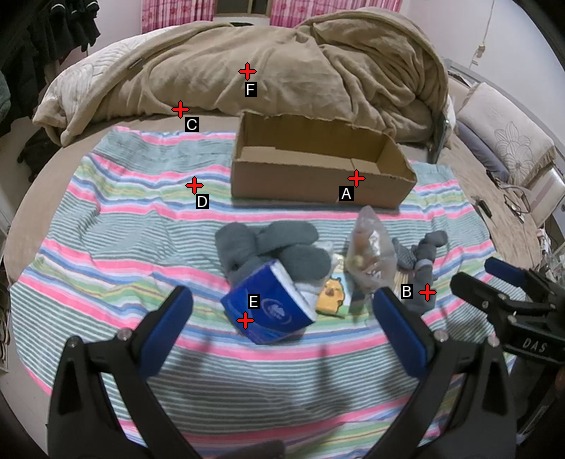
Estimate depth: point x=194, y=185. 11.2 inches.
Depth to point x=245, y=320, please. 6.6 inches.
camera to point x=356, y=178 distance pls 9.9 inches.
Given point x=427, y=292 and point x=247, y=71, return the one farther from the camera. Point x=247, y=71.
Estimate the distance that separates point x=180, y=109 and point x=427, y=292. 24.0 inches.
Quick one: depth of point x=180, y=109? 17.5 inches.
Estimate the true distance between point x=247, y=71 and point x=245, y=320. 19.2 inches.
